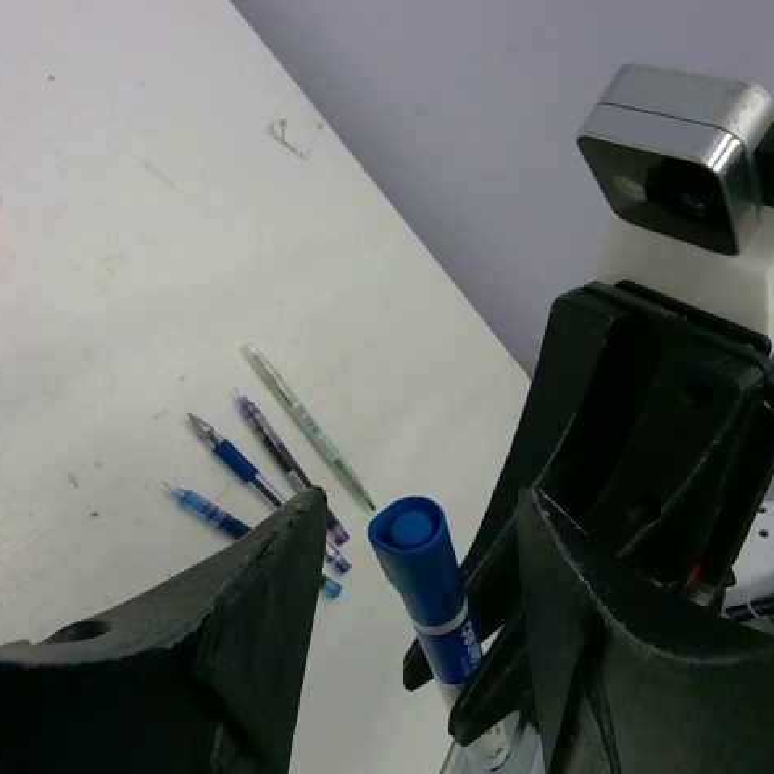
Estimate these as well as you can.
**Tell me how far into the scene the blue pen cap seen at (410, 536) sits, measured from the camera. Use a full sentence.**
The camera sees the blue pen cap seen at (410, 536) at a depth of 5.2 inches.

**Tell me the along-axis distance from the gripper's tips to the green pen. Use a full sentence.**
The approach depth from the fingertips to the green pen is about 8.6 inches.

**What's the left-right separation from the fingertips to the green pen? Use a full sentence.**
The arm's lateral step to align the jaws with the green pen is 4.9 inches left.

